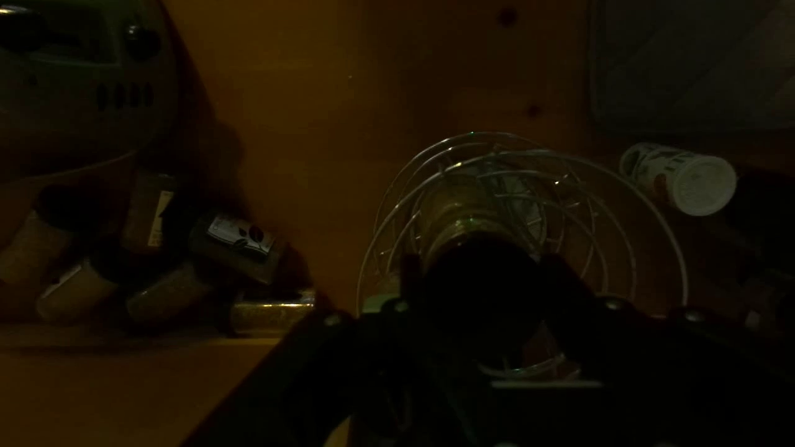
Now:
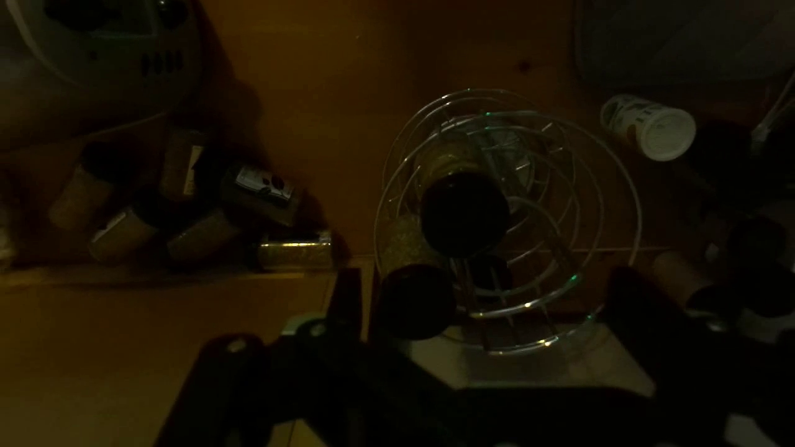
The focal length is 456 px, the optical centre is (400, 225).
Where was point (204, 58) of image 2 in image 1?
[182, 97]
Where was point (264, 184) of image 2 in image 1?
[241, 235]
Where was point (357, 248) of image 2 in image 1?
[345, 310]
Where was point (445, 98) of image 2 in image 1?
[446, 142]
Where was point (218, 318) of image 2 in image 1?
[174, 393]
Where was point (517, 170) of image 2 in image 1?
[528, 225]
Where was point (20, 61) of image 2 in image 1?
out of view
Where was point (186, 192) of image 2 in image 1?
[151, 243]
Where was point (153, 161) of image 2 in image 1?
[120, 208]
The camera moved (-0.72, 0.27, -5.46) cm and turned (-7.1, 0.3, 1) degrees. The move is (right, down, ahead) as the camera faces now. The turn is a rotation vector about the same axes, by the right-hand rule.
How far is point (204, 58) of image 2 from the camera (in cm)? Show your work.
Same point in image 1: (182, 97)
Lens distortion: small
Without the rotation = (182, 97) rotated by (7.1, -0.3, -1) degrees = (167, 37)
Disparity in x = 167 - 204 = -37 px
Pixels from centre = 167 - 400 = -233 px
Depth = (focal length · move right - pixels from centre · move ahead) / disparity = (456 · (-0.72) - (-233) · (-5.46)) / (-37) = (-328.32 - 1272.18) / (-37) = -1600.5 / (-37) = 43.3 cm
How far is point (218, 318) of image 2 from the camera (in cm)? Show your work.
Same point in image 1: (174, 393)
Lens distortion: small
Without the rotation = (174, 393) rotated by (7.1, -0.3, -1) degrees = (182, 335)
Disparity in x = 182 - 218 = -36 px
Pixels from centre = 182 - 400 = -218 px
Depth = (focal length · move right - pixels from centre · move ahead) / disparity = (456 · (-0.72) - (-218) · (-5.46)) / (-36) = (-328.32 - 1190.28) / (-36) = -1518.6 / (-36) = 42.2 cm
